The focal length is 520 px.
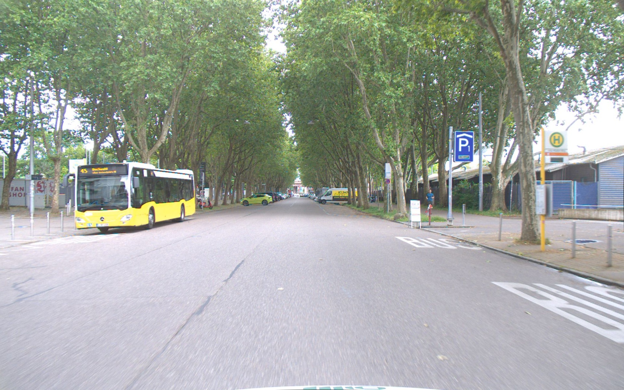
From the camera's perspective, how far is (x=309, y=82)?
4421cm

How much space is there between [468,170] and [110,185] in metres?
59.9

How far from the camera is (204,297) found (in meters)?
7.88

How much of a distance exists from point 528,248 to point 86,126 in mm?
47125

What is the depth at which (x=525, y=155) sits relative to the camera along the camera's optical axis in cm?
1711

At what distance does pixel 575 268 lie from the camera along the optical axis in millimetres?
11605

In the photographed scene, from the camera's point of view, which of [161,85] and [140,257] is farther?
[161,85]

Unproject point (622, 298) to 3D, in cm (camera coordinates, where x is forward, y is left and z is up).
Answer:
(852, -496, -165)

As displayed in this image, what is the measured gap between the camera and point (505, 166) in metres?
38.3

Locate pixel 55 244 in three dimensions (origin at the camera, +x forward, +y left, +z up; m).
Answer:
(19.20, 9.57, -1.82)

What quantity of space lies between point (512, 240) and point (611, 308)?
1087 cm

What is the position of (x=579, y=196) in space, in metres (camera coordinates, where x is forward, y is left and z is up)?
(36.31, -18.19, -0.29)

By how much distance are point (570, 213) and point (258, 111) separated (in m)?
29.8

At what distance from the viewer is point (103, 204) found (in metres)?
22.5

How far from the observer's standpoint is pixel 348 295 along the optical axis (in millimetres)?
8049

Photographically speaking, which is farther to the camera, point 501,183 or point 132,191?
point 501,183

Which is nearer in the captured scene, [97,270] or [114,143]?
[97,270]

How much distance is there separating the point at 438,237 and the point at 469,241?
82.0 inches

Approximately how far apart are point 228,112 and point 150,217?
90.0ft

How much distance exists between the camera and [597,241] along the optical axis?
17.6 meters

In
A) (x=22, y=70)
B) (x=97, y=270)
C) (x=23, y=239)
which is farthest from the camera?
(x=22, y=70)

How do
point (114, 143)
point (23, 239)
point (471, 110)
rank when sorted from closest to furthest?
point (23, 239) < point (471, 110) < point (114, 143)

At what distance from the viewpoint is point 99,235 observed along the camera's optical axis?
22.3 meters
